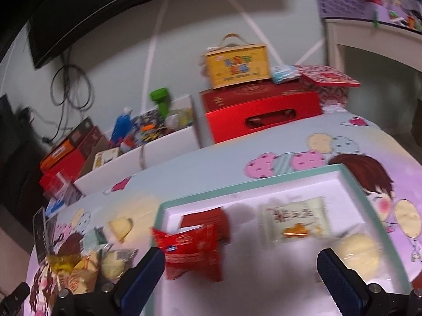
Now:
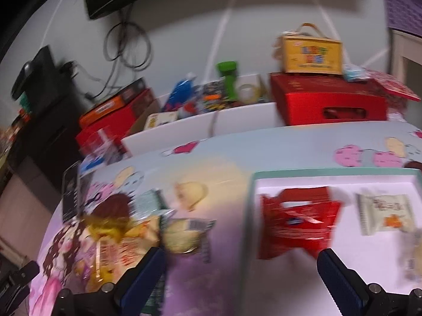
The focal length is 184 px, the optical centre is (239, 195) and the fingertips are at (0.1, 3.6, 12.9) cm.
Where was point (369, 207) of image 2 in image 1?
[269, 220]
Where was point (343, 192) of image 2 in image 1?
[246, 207]
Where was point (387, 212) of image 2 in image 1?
[290, 222]
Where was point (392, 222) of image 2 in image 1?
[297, 231]
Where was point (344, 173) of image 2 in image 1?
[249, 187]
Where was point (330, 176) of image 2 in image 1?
[232, 194]
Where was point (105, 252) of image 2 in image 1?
[63, 282]
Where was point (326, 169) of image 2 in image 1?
[229, 187]
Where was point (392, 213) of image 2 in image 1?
[297, 222]
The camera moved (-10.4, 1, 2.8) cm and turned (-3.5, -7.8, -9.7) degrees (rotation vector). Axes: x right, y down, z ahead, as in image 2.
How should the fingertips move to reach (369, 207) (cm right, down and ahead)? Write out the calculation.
Match in image 1: (269, 220)
Lens distortion: too large to triangulate
Depth ≈ 19.0 cm
Right of the camera ≈ 16.6 cm
Down from the camera ≈ 1.6 cm
Offset = (right, down, depth) - fingertips = (16.6, 1.6, 19.0) - (0.1, 3.6, 12.9) = (16.5, -2.0, 6.1) cm
Between the fingers? no
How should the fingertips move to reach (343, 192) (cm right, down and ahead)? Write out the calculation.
Match in image 1: (246, 207)
Lens distortion: too large to triangulate
Depth ≈ 23.3 cm
Right of the camera ≈ 14.9 cm
Down from the camera ≈ -0.4 cm
Offset = (right, down, depth) - fingertips = (14.9, -0.4, 23.3) - (0.1, 3.6, 12.9) = (14.8, -4.0, 10.4) cm
Between the fingers? no
